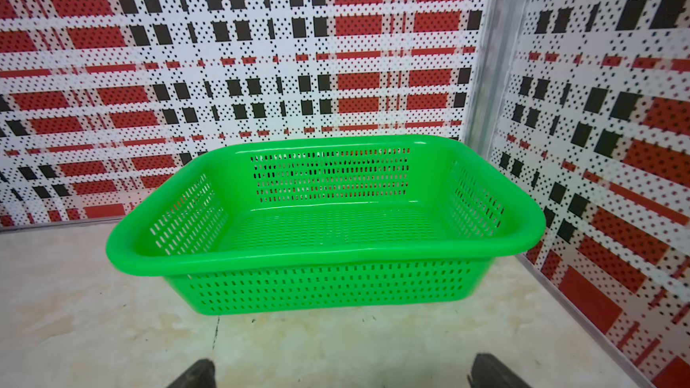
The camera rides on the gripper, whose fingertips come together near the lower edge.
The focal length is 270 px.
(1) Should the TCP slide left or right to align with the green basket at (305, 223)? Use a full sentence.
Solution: In this image, the green basket at (305, 223) sits on the gripper's left.
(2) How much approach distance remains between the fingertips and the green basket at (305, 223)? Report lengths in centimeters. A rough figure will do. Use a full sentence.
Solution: The fingertips would draw even with the green basket at (305, 223) after a forward move of 31 centimeters.
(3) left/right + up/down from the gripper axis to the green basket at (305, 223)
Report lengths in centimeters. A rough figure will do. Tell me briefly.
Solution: Move 5 centimeters to the left and 9 centimeters down.
